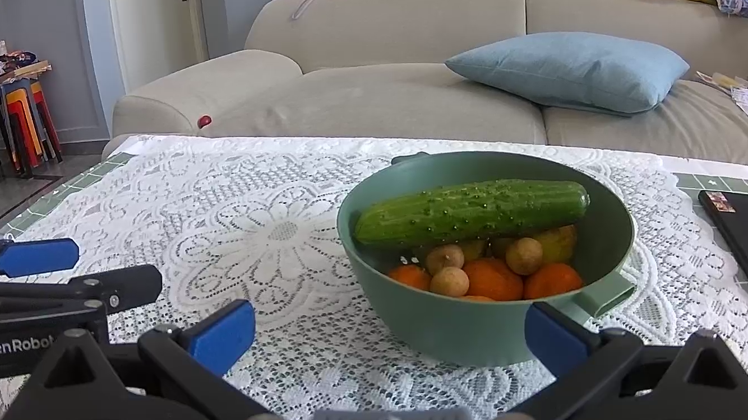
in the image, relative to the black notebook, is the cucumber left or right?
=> left
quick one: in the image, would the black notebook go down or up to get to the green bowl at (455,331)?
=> down
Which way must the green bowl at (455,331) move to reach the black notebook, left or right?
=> right
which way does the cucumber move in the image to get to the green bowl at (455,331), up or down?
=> down
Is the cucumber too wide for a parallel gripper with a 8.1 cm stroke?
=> no
